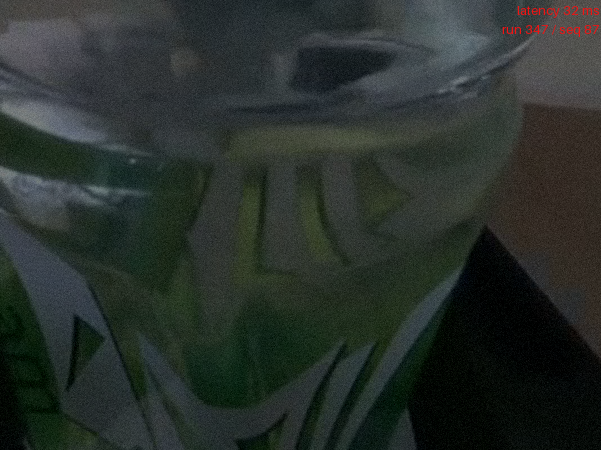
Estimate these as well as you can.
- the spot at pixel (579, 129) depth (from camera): 1.26 metres
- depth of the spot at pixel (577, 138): 1.28 metres
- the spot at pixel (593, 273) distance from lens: 1.35 metres
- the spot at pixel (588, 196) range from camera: 1.31 metres
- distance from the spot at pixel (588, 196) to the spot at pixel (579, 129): 0.12 metres
